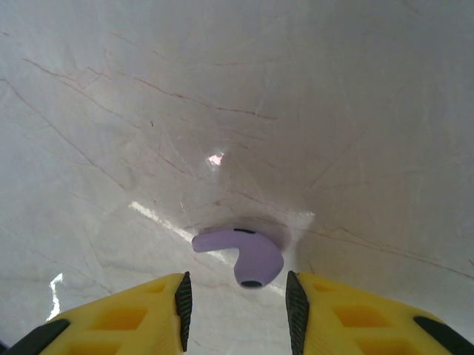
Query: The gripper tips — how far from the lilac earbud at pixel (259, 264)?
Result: About 13 millimetres
